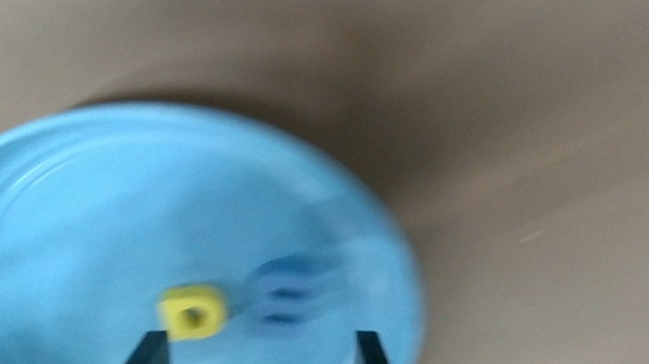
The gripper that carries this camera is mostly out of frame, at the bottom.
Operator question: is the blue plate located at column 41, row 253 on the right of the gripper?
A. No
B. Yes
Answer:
A. No
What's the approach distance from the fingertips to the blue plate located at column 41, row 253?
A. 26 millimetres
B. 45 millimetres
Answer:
A. 26 millimetres
